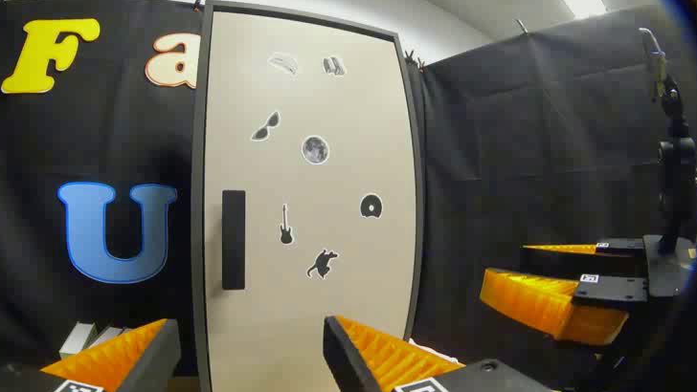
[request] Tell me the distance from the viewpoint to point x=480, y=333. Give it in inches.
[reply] 42.6 in from the camera.
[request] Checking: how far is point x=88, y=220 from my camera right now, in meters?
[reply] I'd estimate 0.578 m.
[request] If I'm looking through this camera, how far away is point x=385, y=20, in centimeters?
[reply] Looks like 152.8 cm.
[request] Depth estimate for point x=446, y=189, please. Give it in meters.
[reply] Point x=446, y=189 sits about 1.333 m away.
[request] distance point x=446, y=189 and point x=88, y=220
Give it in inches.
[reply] It comes to 52.8 in.
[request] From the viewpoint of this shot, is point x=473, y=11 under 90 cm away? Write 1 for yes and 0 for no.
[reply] 0
